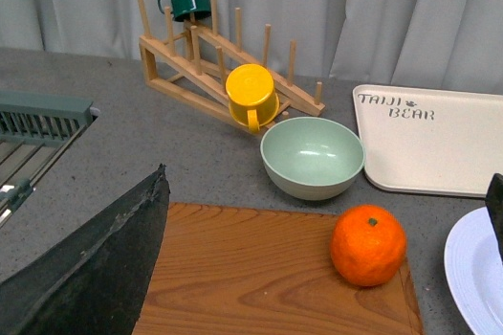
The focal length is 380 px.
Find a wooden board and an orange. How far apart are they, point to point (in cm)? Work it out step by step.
Wooden board: at (239, 272), depth ≈ 39.3 cm
Orange: at (369, 238), depth ≈ 36.1 cm
Difference across the image ≈ 13.5 cm
Depth difference = 39.3 − 36.1 = 3.2 cm
Straight-line distance = √(difference across the image² + depth difference²) = √(13.5² + 3.2²) = 13.9 cm
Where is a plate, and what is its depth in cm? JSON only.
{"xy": [482, 295], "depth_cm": 38.2}
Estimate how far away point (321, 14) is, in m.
0.70
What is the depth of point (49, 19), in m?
0.79
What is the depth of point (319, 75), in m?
0.78
